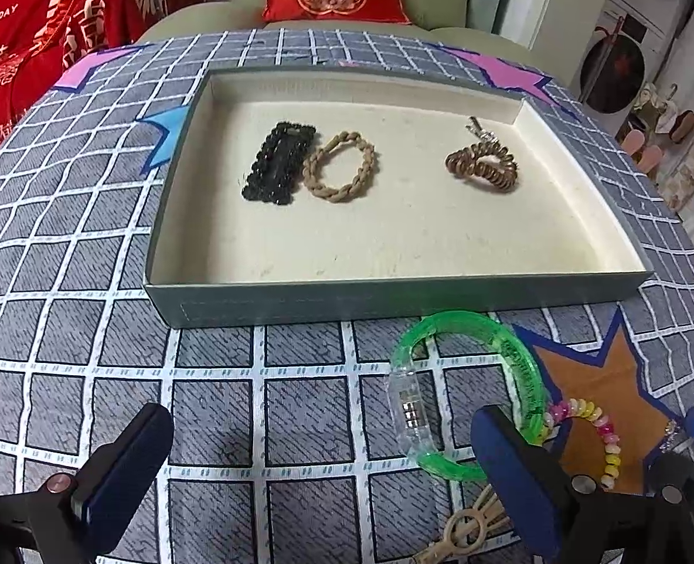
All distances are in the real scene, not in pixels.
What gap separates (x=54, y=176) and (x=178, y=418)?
21.6 cm

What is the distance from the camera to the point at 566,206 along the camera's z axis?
0.817 ft

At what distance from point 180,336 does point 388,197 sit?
0.458 ft

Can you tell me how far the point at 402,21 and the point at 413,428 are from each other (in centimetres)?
105.6

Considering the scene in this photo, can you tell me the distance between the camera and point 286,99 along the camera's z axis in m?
0.27

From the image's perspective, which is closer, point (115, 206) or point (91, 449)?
point (91, 449)

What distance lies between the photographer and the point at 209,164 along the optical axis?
0.21 meters

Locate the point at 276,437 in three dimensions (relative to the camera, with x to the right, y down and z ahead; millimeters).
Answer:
(-27, 61, 131)

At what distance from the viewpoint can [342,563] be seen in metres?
0.10

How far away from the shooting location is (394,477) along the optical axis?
128mm

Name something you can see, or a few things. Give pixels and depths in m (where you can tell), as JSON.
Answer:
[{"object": "black hair clip", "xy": [281, 162], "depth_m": 0.208}, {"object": "green bangle", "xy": [469, 394]}, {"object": "shallow tray", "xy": [393, 301], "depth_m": 0.152}, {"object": "checked tablecloth", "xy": [24, 347], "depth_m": 0.128}, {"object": "brown coil tie", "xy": [481, 167]}, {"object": "tan braided tie", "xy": [340, 167]}]

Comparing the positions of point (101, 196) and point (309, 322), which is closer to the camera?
point (309, 322)

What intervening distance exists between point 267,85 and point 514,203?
208 mm

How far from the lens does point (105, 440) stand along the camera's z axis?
115 mm

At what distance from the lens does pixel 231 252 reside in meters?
0.17

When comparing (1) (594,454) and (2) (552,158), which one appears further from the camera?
(2) (552,158)

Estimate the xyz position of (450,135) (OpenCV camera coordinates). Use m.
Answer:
(0.086, -0.121, 0.272)

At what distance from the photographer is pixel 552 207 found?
242 mm
